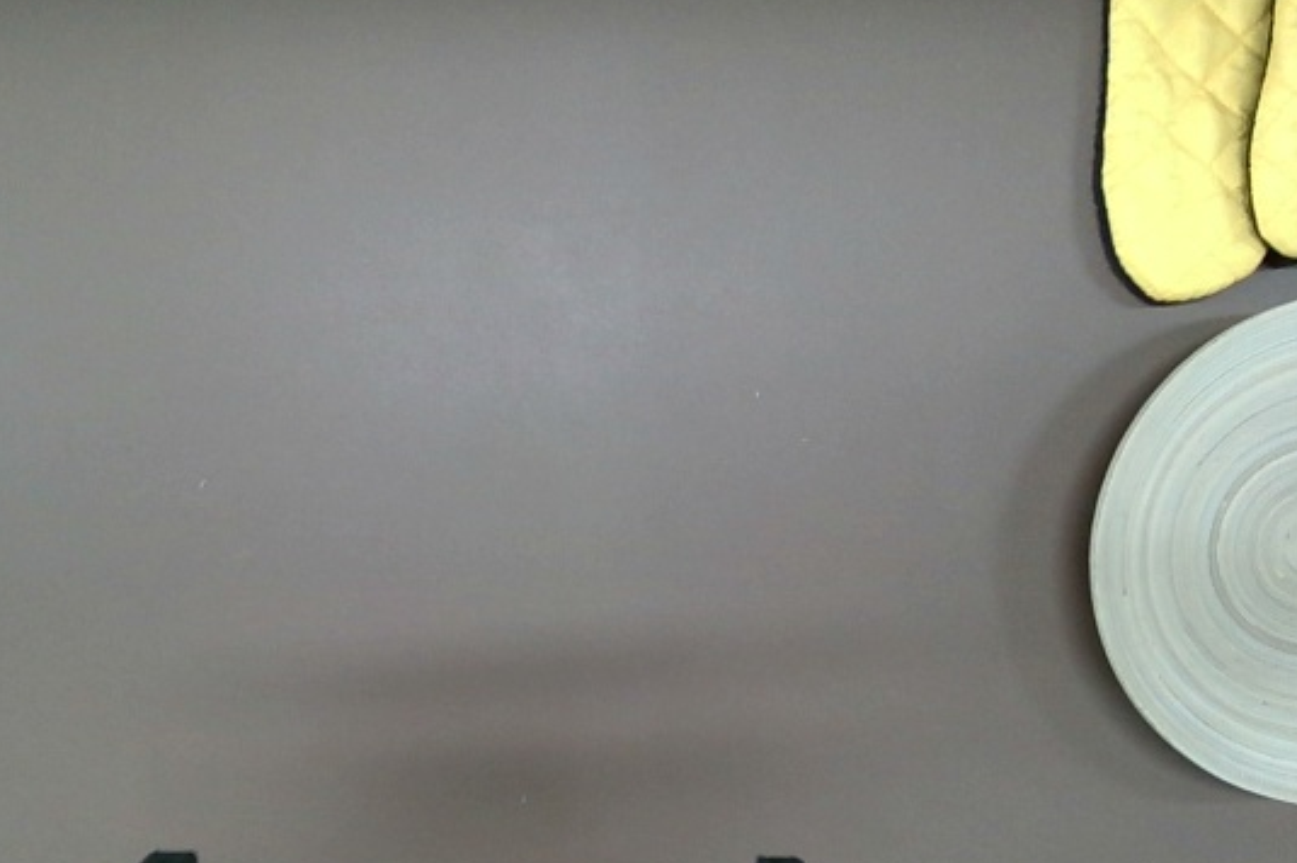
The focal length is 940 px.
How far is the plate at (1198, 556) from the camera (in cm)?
54.3
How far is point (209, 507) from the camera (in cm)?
57.3
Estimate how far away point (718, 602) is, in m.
0.569
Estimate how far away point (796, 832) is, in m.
0.580
